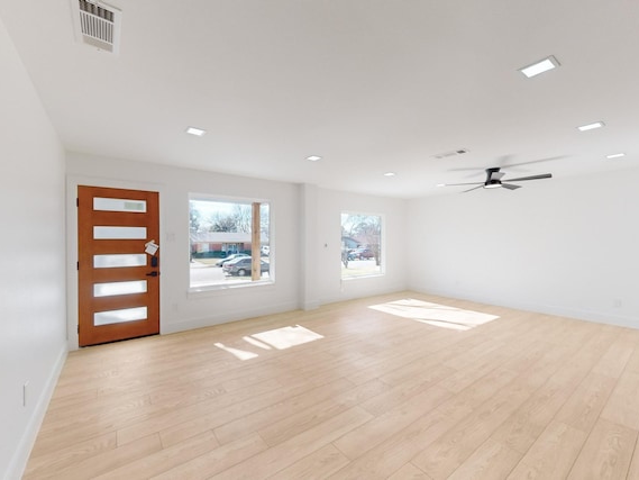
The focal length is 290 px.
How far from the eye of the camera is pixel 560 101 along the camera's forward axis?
7.63 feet

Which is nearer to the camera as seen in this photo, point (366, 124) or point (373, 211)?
point (366, 124)

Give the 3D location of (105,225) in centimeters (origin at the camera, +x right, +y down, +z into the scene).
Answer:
(-298, -20, 416)

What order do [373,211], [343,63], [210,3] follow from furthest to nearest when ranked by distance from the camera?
[373,211]
[343,63]
[210,3]

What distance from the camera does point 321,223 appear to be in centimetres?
634

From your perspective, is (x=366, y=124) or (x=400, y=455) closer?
(x=400, y=455)

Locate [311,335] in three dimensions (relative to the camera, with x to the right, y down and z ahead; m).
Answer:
(-0.11, 1.43, 4.34)

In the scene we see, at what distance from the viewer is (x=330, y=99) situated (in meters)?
2.37

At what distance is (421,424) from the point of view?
224cm

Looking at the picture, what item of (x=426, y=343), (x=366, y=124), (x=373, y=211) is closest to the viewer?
(x=366, y=124)

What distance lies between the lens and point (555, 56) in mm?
1758

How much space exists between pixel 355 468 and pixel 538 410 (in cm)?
170

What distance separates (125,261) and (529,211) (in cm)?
716

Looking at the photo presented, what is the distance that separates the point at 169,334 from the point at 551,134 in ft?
18.6

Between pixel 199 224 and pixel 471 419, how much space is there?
459 cm

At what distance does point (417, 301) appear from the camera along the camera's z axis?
6569mm

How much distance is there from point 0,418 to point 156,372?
1.71 meters

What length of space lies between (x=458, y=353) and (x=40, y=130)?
484 centimetres

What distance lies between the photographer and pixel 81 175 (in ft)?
13.0

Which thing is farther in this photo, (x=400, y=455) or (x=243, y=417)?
(x=243, y=417)

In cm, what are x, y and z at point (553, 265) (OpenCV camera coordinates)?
(443, 49, 531)

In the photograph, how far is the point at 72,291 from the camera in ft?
12.8

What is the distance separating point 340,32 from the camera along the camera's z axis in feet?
5.28
